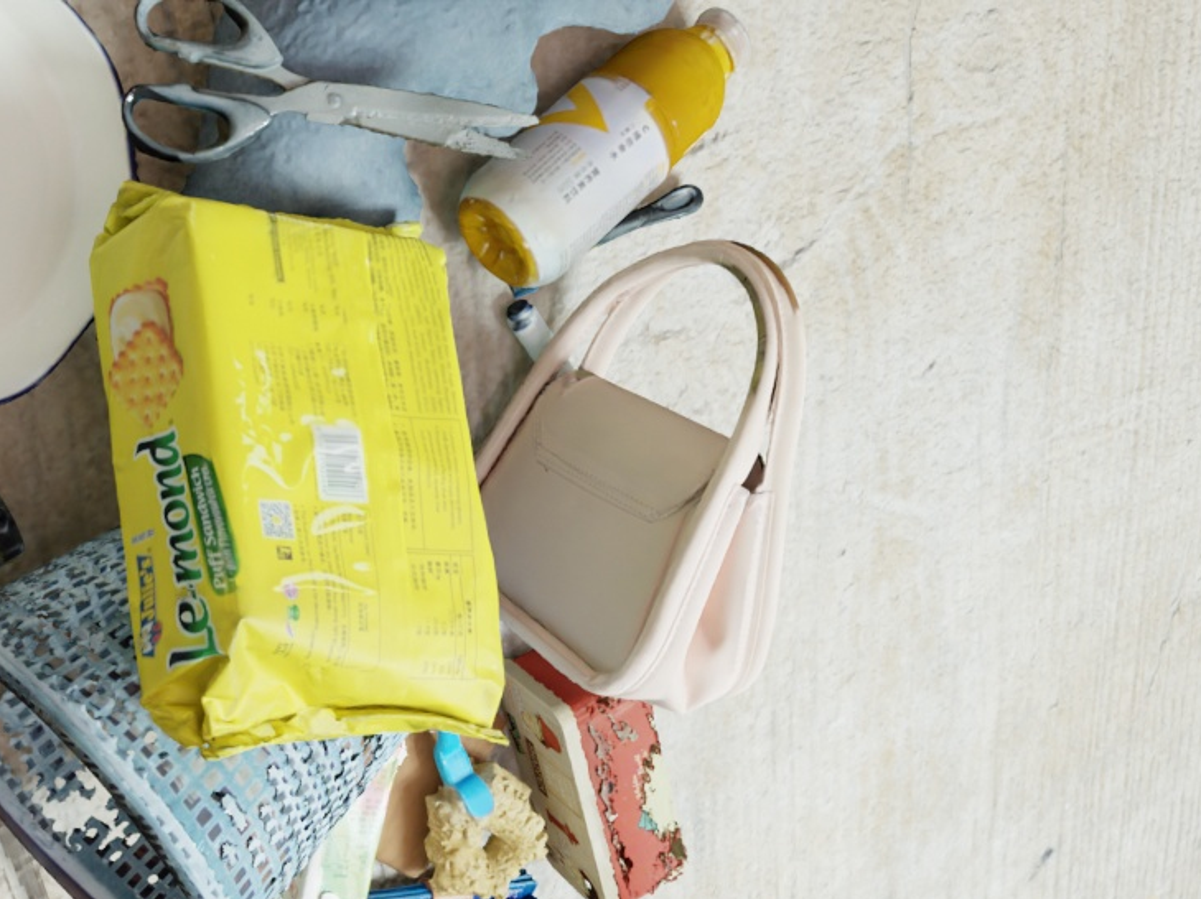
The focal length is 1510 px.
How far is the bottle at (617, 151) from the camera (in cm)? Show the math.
Endpoints: (476, 259), (741, 29)
Real size ≈ 18.4 cm
Size in pixels = sqrt((741 - 476)^2 + (259 - 29)^2) = 351 px
Depth = focal length * real size / size in pixels = 1510 * 18.4 / 351 = 79.2 cm
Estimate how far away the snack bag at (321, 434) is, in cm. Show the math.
Endpoints: (255, 207), (314, 741)
Real size ≈ 22.3 cm
Size in pixels = sqrt((314 - 255)^2 + (741 - 207)^2) = 537 px
Depth = focal length * real size / size in pixels = 1510 * 22.3 / 537 = 62.7 cm
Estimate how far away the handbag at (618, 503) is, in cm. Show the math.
Endpoints: (672, 246), (672, 709)
Real size ≈ 24.3 cm
Size in pixels = 709 - 246 = 463 px
Depth = focal length * real size / size in pixels = 1510 * 24.3 / 463 = 79.3 cm
